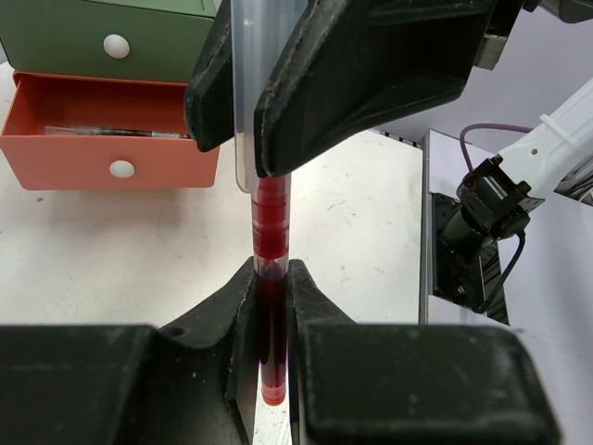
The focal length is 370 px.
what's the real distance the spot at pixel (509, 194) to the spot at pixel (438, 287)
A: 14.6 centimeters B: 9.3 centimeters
A
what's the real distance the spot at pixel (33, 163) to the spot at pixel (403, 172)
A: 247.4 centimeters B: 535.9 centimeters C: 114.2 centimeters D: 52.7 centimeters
D
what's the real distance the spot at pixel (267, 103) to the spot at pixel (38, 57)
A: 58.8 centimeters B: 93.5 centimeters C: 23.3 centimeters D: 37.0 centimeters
D
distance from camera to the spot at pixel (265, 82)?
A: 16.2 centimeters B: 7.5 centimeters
B
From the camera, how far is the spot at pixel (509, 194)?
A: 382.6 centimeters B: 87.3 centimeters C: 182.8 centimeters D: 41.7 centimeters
D
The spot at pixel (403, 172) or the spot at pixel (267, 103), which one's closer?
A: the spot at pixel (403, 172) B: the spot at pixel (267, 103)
B
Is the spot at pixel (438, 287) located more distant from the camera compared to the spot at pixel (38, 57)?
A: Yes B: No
A
